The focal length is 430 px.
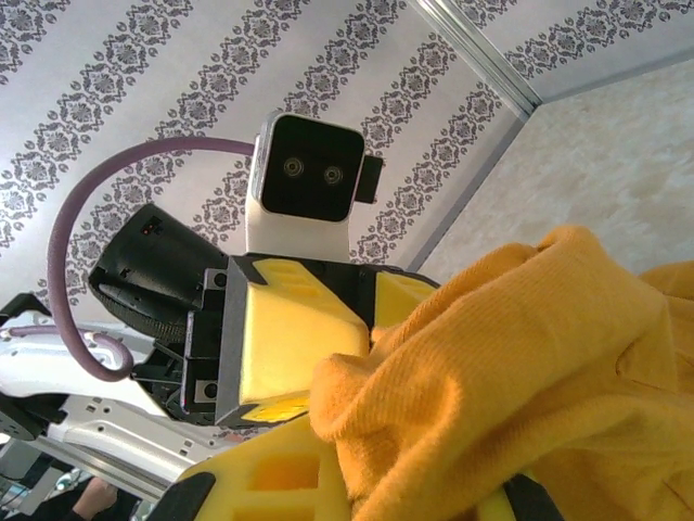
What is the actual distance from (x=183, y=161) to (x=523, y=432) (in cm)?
76.1

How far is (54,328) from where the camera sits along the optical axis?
357mm

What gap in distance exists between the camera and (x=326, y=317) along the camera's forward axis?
112 mm

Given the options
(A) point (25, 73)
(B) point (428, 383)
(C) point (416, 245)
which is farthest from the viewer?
(C) point (416, 245)

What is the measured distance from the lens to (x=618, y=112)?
1.890ft

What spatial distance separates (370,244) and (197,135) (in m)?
0.369

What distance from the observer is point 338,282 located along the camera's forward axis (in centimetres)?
19.0

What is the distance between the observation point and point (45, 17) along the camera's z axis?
647 mm

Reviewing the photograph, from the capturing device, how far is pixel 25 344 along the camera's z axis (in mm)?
348

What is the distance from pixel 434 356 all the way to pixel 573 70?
826 mm

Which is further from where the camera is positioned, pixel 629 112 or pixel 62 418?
pixel 629 112

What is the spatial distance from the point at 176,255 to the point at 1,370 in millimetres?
245

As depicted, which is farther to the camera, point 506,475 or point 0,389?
point 0,389

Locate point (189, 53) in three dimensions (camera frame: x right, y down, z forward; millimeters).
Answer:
(-264, -352, 705)

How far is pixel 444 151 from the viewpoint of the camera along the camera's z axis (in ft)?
2.774

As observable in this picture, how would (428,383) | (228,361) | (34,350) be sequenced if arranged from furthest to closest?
1. (34,350)
2. (228,361)
3. (428,383)

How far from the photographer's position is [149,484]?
0.759 meters

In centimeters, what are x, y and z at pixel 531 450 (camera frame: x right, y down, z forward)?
(2.8, 2.8, 6.4)

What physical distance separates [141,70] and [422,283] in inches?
28.12

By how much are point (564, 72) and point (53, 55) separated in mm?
838

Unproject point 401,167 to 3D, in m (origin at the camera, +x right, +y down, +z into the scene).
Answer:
(0.106, -0.189, 0.830)

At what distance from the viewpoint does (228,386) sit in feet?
0.425
